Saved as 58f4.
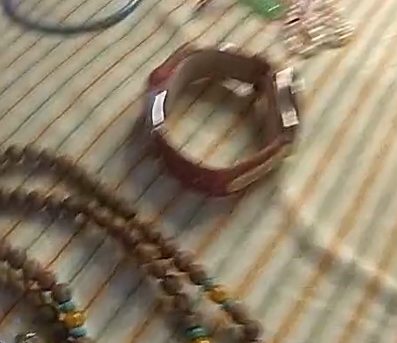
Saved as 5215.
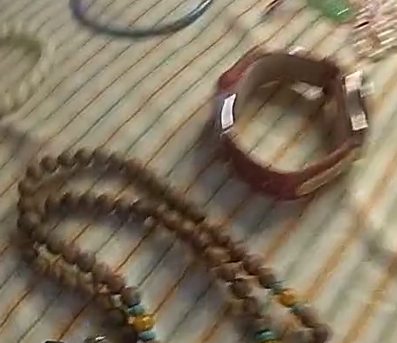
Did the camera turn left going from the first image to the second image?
Yes
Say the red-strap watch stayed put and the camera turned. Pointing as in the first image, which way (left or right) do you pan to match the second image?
Left
